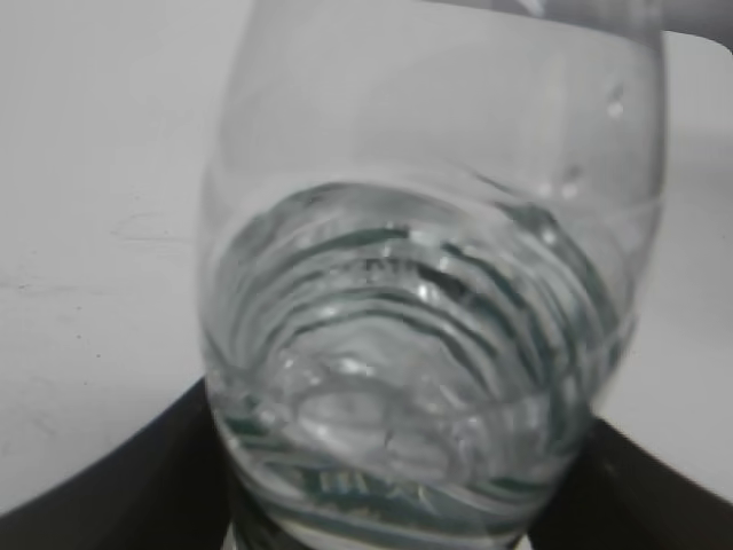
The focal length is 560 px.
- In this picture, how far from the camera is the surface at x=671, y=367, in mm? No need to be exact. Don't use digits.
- Two hundred nine millimetres.
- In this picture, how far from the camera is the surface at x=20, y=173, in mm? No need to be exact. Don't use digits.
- Two hundred seventy-eight millimetres.
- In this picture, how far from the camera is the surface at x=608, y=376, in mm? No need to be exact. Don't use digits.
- Two hundred four millimetres.
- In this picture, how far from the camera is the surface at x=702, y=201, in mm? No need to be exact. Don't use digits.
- Two hundred ninety-three millimetres.
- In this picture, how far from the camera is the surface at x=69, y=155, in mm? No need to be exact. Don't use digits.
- Two hundred ninety-three millimetres.
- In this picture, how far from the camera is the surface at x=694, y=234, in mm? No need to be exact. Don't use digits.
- Two hundred seventy millimetres.
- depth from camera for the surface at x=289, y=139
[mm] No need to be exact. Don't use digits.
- Three hundred twenty-four millimetres.
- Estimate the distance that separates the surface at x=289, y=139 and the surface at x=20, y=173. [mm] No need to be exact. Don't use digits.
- One hundred thirty-six millimetres.
